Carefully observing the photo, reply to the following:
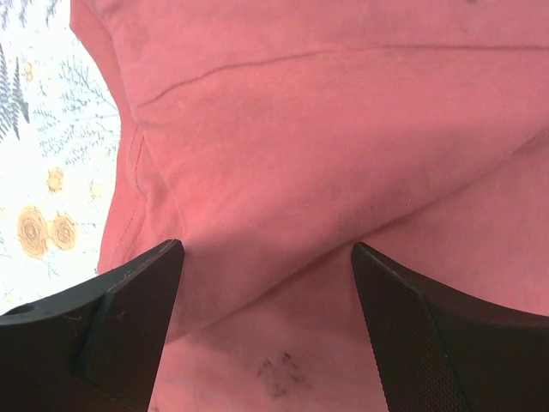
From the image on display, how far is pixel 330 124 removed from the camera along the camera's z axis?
0.486 feet

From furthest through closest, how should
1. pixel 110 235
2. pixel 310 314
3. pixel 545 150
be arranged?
pixel 110 235 → pixel 310 314 → pixel 545 150

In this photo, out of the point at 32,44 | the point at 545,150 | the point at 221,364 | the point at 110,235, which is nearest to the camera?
the point at 545,150

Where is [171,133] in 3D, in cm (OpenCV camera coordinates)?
(-5.3, -4.2, 18.7)

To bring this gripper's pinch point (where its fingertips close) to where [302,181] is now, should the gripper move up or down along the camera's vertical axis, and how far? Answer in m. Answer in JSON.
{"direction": "up", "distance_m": 0.030}

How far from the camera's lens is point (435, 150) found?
0.416 ft

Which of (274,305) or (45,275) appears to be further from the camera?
(45,275)

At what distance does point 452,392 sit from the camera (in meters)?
0.07

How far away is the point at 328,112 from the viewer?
0.15 m

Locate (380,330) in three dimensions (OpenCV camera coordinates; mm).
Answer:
(38, 41, 113)

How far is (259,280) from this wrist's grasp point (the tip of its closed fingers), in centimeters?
1.4

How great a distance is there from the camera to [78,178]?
0.23m

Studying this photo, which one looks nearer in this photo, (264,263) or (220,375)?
(264,263)

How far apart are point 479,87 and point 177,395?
0.23 metres

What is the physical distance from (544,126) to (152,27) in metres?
0.19

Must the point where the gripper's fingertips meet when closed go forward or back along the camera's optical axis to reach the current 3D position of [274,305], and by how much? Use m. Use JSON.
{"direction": "forward", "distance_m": 0.024}

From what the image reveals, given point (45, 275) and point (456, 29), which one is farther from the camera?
point (45, 275)

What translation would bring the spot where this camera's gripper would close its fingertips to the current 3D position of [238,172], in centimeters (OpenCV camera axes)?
(-1.3, -3.6, 2.0)

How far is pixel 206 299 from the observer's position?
0.16 metres

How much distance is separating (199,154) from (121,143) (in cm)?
5.8

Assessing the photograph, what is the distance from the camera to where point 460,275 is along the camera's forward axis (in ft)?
0.44

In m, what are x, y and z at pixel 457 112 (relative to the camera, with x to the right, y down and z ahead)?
(0.070, -0.036, 0.124)

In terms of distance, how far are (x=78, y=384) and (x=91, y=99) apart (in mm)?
198

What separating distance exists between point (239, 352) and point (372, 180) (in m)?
0.12

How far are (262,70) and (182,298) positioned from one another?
117 mm

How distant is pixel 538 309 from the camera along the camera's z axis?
0.12 meters

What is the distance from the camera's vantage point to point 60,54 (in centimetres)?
22.6
